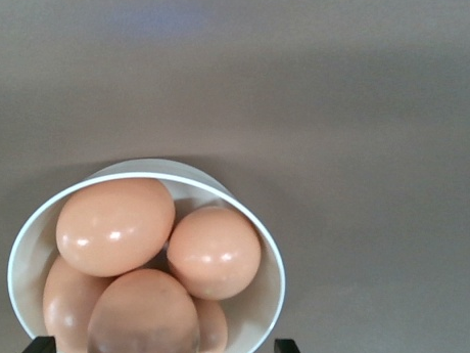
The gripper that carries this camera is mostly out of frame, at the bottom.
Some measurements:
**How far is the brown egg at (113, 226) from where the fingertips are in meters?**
0.056 m

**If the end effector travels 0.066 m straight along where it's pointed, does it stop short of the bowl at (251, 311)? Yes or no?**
no

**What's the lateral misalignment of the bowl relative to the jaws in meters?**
0.039 m to the right

